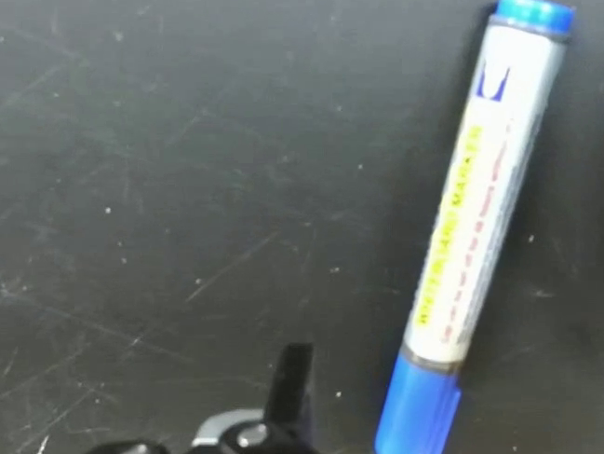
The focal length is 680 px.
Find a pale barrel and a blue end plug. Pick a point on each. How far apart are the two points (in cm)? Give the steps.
Pale barrel: at (483, 186), depth ≈ 16.1 cm
Blue end plug: at (535, 15), depth ≈ 14.6 cm
Gap across the image ≈ 3.5 cm
Depth gap = 16.1 - 14.6 = 1.5 cm
Total distance = √(gap across the image² + depth gap²) = √(3.5² + 1.5²) = 3.8 cm
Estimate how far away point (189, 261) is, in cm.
18.5
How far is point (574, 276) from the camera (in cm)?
19.0
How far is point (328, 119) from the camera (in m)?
0.170
